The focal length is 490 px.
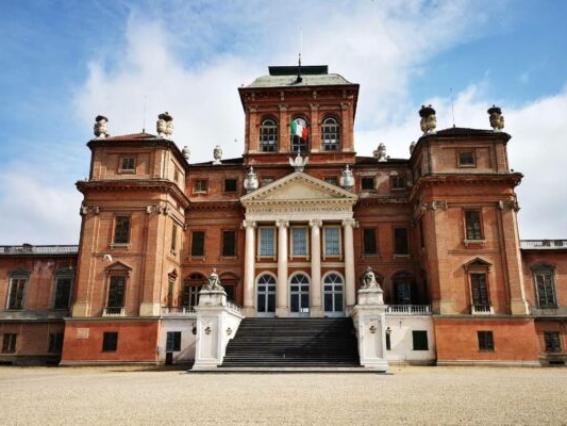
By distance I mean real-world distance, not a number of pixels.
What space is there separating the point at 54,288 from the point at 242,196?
580 inches

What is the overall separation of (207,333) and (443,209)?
16.6 metres

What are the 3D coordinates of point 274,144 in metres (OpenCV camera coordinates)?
(-0.67, -5.46, 39.13)

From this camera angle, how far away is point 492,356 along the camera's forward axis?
94.6 feet

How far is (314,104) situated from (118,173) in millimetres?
15871

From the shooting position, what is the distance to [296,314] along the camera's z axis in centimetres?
3455

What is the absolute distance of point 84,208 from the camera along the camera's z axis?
3330 cm

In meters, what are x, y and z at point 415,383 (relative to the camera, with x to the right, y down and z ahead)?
(4.84, 6.26, 17.91)

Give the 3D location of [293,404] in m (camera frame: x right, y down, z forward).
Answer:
(0.25, 4.92, 12.68)

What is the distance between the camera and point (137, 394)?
49.5 feet

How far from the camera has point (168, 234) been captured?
33.7 m

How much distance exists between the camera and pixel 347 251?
34.8 metres

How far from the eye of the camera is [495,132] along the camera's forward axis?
32428 mm

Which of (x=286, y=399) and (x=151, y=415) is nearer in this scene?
(x=151, y=415)

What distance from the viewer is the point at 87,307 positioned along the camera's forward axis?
104 feet

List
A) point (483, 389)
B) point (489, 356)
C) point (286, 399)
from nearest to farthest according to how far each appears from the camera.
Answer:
point (286, 399) < point (483, 389) < point (489, 356)

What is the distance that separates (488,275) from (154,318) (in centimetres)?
2108

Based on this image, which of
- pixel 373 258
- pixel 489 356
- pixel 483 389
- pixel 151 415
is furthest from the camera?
pixel 373 258

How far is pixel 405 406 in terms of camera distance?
40.1 ft

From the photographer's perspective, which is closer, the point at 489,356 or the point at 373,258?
the point at 489,356

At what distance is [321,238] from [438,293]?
9425 mm

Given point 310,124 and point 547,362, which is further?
point 310,124

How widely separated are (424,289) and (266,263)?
11220 mm
